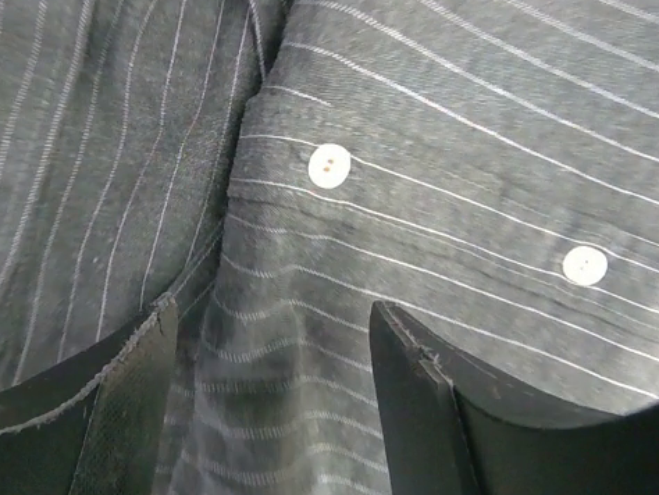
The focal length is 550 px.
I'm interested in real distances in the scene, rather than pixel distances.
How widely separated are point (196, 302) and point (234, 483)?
2.07 inches

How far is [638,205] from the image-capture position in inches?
6.73

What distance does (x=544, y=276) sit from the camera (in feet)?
0.560

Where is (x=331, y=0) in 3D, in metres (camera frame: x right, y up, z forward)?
(0.000, 0.066, 0.144)

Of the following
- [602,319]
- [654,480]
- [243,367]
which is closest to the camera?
[654,480]

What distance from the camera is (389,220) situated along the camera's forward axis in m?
0.152

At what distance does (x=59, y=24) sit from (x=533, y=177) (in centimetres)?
13.5

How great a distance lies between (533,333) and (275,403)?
0.082 metres

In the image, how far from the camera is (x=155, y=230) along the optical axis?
0.496ft

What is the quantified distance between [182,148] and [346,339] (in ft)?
0.230

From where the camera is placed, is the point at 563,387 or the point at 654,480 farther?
the point at 563,387

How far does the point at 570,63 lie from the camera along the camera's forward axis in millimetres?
164

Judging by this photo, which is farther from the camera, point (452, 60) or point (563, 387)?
point (563, 387)

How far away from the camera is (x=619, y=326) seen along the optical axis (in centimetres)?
17.5

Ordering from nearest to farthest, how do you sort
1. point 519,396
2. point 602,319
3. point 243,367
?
point 519,396, point 243,367, point 602,319

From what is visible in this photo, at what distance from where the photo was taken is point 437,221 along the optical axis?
15.5 centimetres

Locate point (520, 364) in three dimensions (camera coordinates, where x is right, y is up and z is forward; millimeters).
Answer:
(59, -36, 172)

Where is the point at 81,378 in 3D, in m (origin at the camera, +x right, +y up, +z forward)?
(-0.041, -0.022, 0.088)

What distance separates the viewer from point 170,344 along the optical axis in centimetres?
13.8

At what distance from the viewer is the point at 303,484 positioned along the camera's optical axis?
0.160 metres

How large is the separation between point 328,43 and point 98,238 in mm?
84

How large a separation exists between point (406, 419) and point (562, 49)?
0.118 metres

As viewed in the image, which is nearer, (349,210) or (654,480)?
(654,480)
